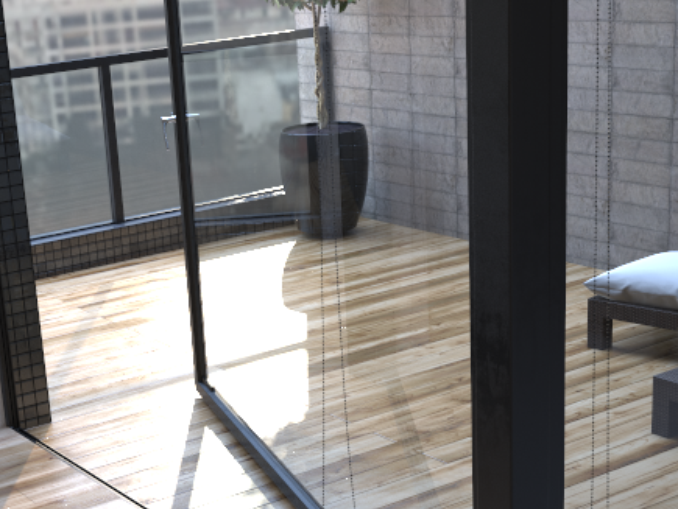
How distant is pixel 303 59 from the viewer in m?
3.57

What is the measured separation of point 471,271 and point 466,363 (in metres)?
0.25

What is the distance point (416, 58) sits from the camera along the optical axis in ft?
9.52

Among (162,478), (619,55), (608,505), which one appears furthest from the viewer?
(162,478)

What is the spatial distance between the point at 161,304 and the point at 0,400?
5.57ft

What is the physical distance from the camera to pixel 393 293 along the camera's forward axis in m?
3.18

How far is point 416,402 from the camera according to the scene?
10.3 ft

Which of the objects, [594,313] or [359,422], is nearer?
[594,313]

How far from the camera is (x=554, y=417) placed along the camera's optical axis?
2.71 m

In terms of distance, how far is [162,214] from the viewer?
753 centimetres

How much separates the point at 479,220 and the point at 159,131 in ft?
16.5

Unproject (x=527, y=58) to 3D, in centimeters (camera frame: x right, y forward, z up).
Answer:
(32, 250, 34)

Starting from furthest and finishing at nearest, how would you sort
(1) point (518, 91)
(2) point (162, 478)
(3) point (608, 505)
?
1. (2) point (162, 478)
2. (3) point (608, 505)
3. (1) point (518, 91)

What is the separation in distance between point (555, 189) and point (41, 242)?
190 inches

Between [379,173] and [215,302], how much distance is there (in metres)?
1.71

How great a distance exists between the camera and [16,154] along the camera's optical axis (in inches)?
185

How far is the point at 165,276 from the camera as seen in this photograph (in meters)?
6.95

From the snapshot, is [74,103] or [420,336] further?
[74,103]

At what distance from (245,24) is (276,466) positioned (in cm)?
135

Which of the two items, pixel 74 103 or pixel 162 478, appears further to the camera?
pixel 74 103

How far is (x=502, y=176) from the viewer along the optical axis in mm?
2535

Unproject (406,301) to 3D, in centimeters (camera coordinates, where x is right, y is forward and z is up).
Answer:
(15, 312, -11)

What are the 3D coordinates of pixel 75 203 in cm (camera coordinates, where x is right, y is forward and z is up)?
(-138, 721, 27)
